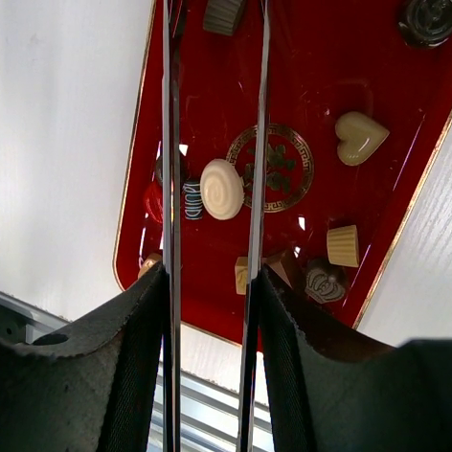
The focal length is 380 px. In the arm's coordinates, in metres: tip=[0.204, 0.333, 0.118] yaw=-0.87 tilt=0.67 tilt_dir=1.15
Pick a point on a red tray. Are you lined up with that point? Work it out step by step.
Red tray: pixel (313, 77)
Spot straight below the gripper: (265, 217)
Error right in the picture ~ 0.024 m
Error up in the picture ~ 0.083 m
Picture right, in the arm's axes = (cos(yaw), sin(yaw)) = (cos(-0.87), sin(-0.87)) = (0.645, -0.764)
Picture up, in the arm's axes = (-sin(yaw), cos(yaw)) = (0.764, 0.645)
Move = error right * picture right + error up * picture up = 0.024 * (0.645, -0.764) + 0.083 * (0.764, 0.645) = (0.079, 0.035) m
Target = tip + move = (0.204, 0.333) + (0.079, 0.035) = (0.283, 0.368) m
Distance to move = sqrt(0.079**2 + 0.035**2) = 0.086 m
Lined up (within 0.02 m)? 0.086 >= 0.02, so no
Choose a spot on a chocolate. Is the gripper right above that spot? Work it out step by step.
Chocolate: pixel (222, 189)
Spot straight below the gripper: (265, 217)
Error right in the picture ~ -0.025 m
Error up in the picture ~ 0.018 m
Picture right, in the arm's axes = (cos(yaw), sin(yaw)) = (cos(-0.87), sin(-0.87)) = (0.645, -0.764)
Picture up, in the arm's axes = (-sin(yaw), cos(yaw)) = (0.764, 0.645)
Move = error right * picture right + error up * picture up = -0.025 * (0.645, -0.764) + 0.018 * (0.764, 0.645) = (-0.002, 0.031) m
Target = tip + move = (0.204, 0.333) + (-0.002, 0.031) = (0.202, 0.364) m
Distance to move = sqrt((-0.002)**2 + 0.031**2) = 0.031 m
Lined up (within 0.02 m)? 0.031 >= 0.02, so no
